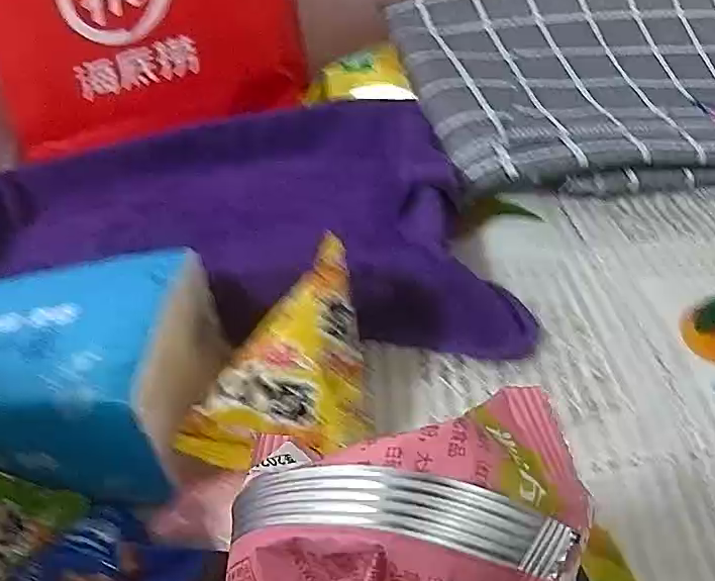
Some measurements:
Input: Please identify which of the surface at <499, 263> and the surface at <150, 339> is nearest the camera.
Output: The surface at <150, 339>.
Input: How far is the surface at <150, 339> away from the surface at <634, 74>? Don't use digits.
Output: Thirty-eight centimetres.
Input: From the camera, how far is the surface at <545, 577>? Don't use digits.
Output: Eight centimetres.
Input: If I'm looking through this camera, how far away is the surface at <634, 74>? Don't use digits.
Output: Forty-one centimetres.
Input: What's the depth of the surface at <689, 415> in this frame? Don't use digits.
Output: Twenty-one centimetres.
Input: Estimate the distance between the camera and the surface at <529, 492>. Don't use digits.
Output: Nine centimetres.
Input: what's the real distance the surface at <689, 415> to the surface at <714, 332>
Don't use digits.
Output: Six centimetres.
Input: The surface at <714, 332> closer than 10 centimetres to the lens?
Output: Nope.
